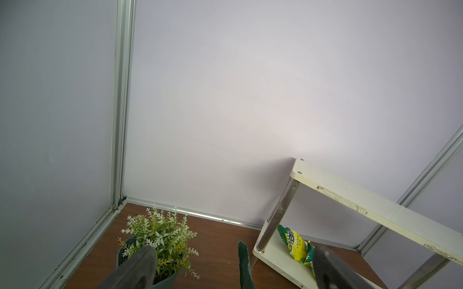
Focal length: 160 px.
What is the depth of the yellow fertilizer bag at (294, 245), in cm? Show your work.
Actual size ~ 6.5 cm
Opposite edges: (290, 253), (300, 236)
Size in the image = sqrt((300 - 290)**2 + (253 - 236)**2) = 20 px
Depth = focal length * actual size / size in the image = 160 * 6.5 / 20 = 52.0 cm
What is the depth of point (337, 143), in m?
0.601
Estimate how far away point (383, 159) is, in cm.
63.5
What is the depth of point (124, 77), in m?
0.467
